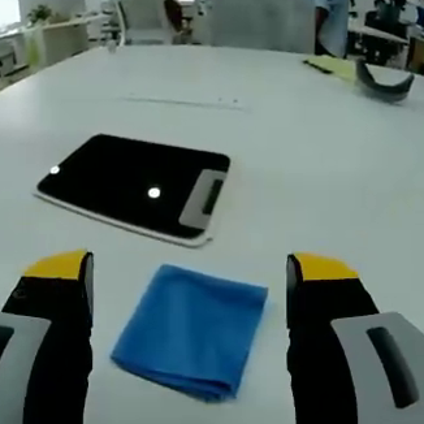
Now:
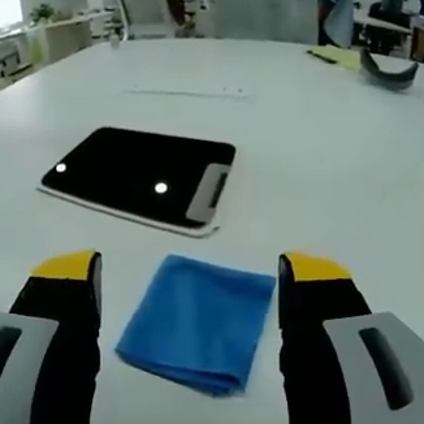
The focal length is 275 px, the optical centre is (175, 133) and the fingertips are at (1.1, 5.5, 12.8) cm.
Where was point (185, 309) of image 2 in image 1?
[179, 318]
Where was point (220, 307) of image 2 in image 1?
[212, 316]
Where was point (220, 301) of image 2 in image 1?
[212, 310]
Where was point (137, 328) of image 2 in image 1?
[131, 336]
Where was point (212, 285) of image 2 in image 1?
[205, 295]
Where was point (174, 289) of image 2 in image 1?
[168, 298]
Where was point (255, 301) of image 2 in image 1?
[247, 310]
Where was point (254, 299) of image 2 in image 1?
[245, 309]
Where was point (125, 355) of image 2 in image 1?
[120, 362]
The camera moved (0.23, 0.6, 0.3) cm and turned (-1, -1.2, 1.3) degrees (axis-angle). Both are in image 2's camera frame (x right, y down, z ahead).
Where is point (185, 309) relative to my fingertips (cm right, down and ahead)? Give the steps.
Match in image 1: (179, 318)
Lens distortion: too large to triangulate
Depth by eye ≈ 17.1 cm
Right of the camera ≈ 0.7 cm
Down from the camera ≈ 12.9 cm
Offset = (right, down, depth) − fingertips = (0.7, 12.9, 17.1) − (1.1, 5.5, 12.8) = (-0.4, 7.4, 4.3) cm
If I closed now, would that point be between the fingertips? no
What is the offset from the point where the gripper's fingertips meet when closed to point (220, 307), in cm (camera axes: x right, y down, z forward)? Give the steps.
Match in image 1: (212, 316)
Lens distortion: too large to triangulate
Depth by eye ≈ 16.9 cm
Right of the camera ≈ 3.3 cm
Down from the camera ≈ 12.7 cm
Offset = (right, down, depth) − fingertips = (3.3, 12.7, 16.9) − (1.1, 5.5, 12.8) = (2.2, 7.2, 4.1) cm
If I closed now, would that point be between the fingertips? no
